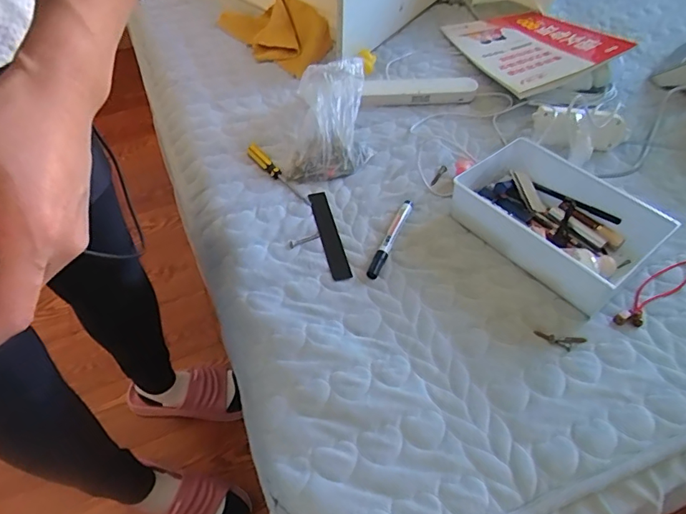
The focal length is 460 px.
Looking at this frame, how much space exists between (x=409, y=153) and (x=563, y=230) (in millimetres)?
243

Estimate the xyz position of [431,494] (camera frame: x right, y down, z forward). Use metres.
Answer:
(0.077, 0.206, 0.394)

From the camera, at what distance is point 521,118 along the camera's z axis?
72.0 cm

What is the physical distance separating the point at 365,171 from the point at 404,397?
34.6cm

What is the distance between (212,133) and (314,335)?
1.267ft

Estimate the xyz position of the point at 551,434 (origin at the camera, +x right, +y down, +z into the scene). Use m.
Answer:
(0.194, 0.165, 0.424)

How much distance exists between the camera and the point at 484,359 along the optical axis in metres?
0.477

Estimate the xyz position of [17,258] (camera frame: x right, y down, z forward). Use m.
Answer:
(-0.143, 0.001, 0.205)

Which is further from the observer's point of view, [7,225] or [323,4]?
[323,4]

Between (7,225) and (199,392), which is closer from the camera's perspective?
(7,225)

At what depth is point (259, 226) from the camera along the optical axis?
590 mm

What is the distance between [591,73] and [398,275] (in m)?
0.495

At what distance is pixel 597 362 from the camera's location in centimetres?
47.7

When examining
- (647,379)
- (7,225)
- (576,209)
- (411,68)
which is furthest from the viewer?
(411,68)

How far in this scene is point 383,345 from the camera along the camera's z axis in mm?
489

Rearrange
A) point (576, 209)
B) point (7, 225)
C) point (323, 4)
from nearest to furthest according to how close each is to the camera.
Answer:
point (7, 225) < point (576, 209) < point (323, 4)

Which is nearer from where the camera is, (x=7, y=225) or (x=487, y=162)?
(x=7, y=225)

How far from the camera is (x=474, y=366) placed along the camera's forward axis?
47.4 centimetres

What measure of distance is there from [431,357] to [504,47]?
63.2 cm

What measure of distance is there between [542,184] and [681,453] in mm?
345

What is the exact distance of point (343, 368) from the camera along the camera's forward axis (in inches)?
18.24

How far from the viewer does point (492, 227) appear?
55.7 cm

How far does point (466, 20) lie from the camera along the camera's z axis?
939mm
